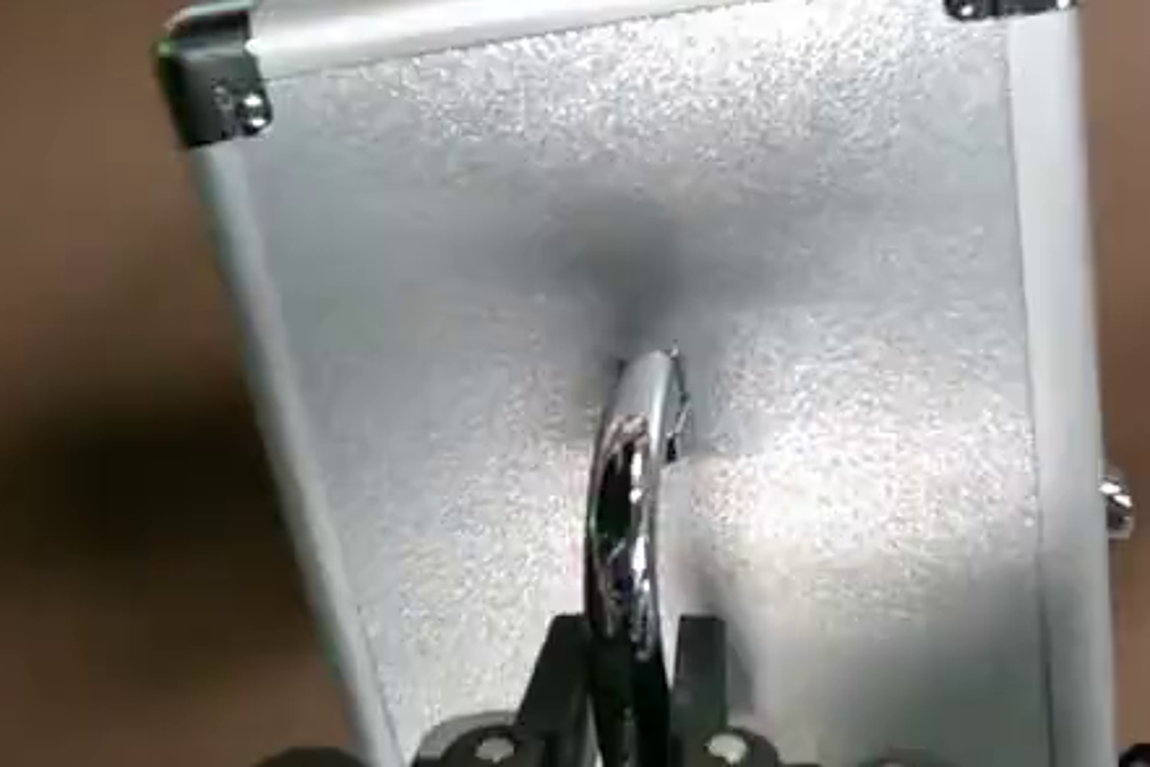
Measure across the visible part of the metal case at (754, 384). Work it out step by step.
Physical size ≈ 13.7 cm
Edges: (262, 414), (1092, 365)
Apparent size = √((1092 - 262)² + (414 - 365)²) = 831 px
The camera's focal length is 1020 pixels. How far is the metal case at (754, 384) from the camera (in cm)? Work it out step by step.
Depth = focal length × physical size / apparent size = 1020 × 13.7 / 831 = 16.8 cm
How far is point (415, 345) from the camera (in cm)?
16.5
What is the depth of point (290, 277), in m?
0.161
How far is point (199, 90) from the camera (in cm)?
15.2
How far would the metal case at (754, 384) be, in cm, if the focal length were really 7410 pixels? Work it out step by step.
Depth = focal length × physical size / apparent size = 7410 × 13.7 / 831 = 122.2 cm
